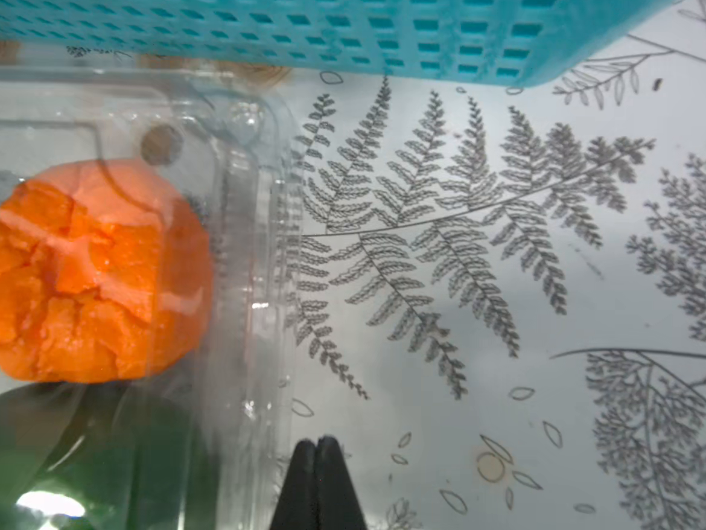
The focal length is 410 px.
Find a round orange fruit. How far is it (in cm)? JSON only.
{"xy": [90, 276], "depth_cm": 10.8}
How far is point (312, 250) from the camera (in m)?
0.14
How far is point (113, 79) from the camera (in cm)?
18.0
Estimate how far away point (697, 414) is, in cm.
10.7
